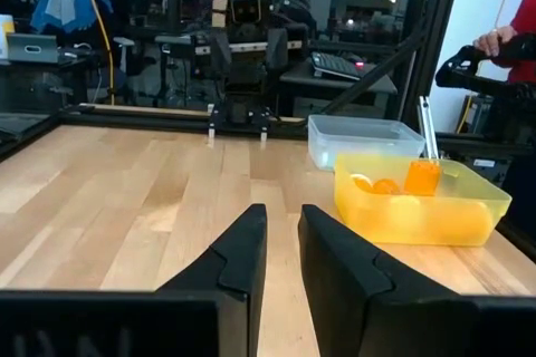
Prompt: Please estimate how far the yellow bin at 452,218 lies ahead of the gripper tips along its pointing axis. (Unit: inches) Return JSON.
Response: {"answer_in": 10.6}

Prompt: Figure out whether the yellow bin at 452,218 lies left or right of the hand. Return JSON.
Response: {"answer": "right"}

